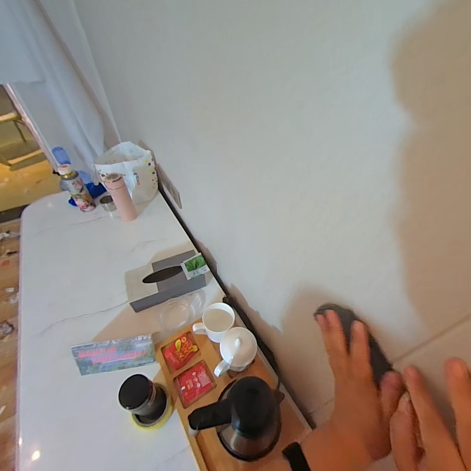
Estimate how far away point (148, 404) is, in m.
0.492
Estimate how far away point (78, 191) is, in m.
0.983
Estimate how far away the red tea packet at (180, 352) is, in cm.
65.6
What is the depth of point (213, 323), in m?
0.607
